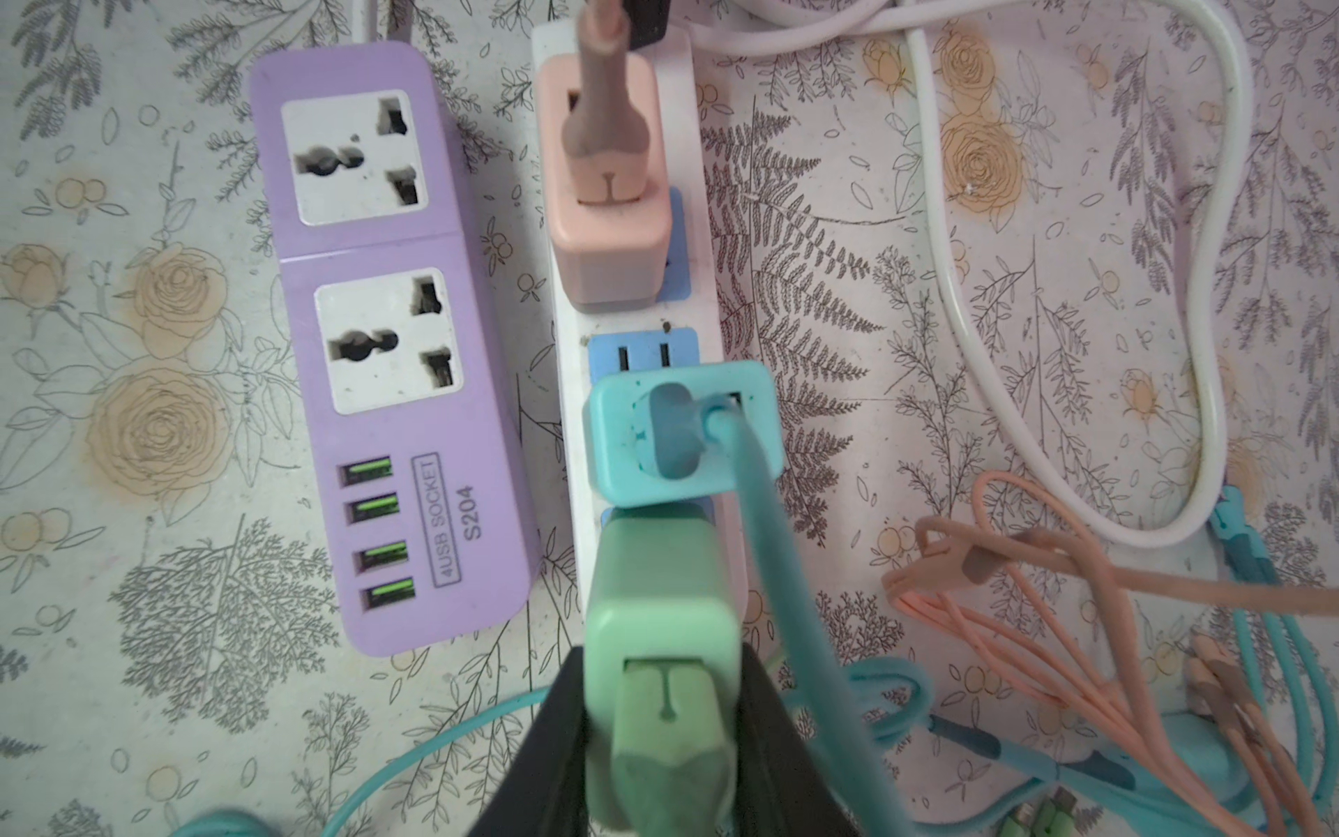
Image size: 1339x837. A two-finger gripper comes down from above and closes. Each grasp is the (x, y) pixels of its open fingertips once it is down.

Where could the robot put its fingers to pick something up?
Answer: [[287, 379], [537, 301]]

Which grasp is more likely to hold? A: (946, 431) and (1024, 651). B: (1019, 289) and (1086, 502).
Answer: A

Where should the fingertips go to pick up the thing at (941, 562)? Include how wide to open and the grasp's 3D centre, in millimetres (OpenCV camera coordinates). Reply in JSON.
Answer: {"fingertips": [[939, 638], [1047, 536]], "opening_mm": 40, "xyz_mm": [86, 43, 121]}

